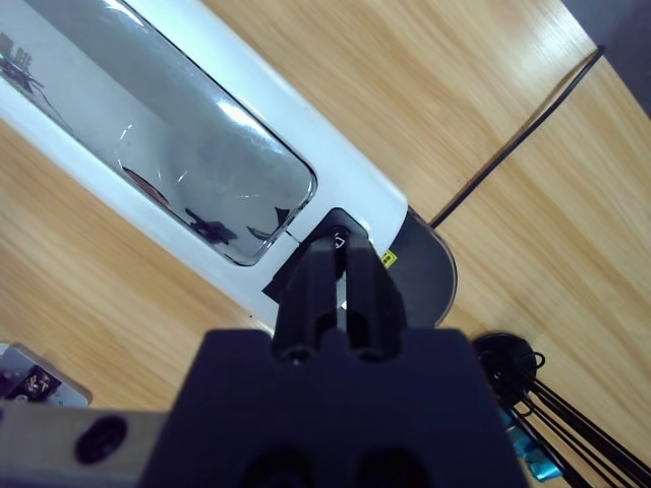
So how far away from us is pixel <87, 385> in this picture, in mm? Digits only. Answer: 351
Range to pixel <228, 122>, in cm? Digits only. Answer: 11.7
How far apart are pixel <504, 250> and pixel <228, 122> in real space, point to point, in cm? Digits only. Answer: 35.2
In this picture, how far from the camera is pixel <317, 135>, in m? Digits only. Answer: 0.122
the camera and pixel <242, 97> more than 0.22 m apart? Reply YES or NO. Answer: NO.
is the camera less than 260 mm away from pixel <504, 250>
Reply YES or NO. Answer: NO.
